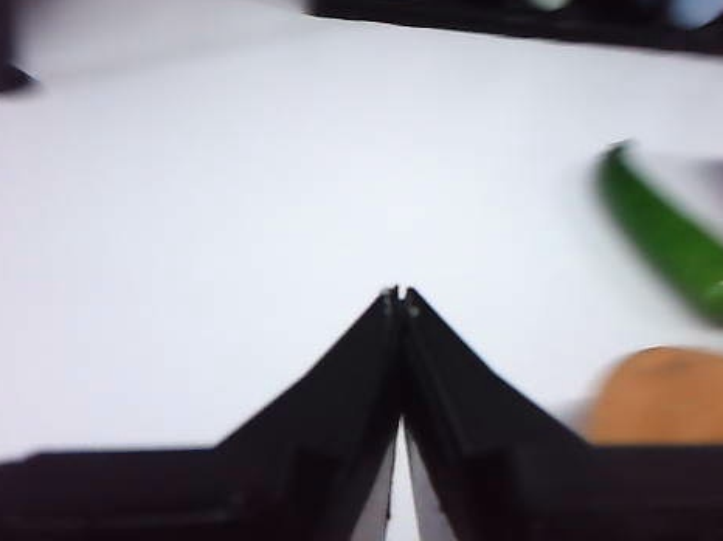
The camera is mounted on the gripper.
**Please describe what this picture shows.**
The picture shows a black two-fingered gripper above a white surface, with a curved green object resembling a pepper or cucumber and a rounded orange object at the right.

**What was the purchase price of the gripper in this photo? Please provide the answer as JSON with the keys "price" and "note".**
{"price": null, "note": "The purchase price cannot be determined from the photo."}

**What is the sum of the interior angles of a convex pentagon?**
540 degrees

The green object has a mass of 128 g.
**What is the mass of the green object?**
The green object has a mass of 128 g.

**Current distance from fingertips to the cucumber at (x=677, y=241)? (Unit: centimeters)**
24.6cm

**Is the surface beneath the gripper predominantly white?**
Yes, the surface is predominantly white.

